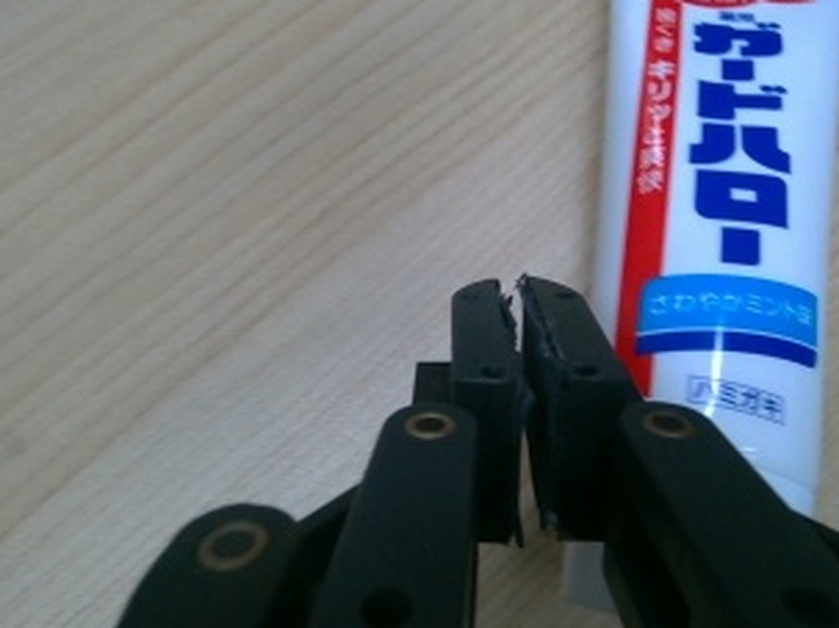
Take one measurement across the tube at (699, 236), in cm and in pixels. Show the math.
True span ≈ 4.4 cm
Opposite edges: (601, 230), (827, 245)
Apparent span = sqrt((827 - 601)^2 + (245 - 230)^2) = 226 px
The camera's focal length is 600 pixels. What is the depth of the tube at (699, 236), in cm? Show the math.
Depth = focal length * true span / apparent span = 600 * 4.4 / 226 = 11.7 cm
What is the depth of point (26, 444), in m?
0.135
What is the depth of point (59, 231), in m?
0.151
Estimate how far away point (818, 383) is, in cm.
11.1
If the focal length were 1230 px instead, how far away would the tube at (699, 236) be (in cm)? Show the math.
Depth = focal length * true span / apparent span = 1230 * 4.4 / 226 = 23.9 cm
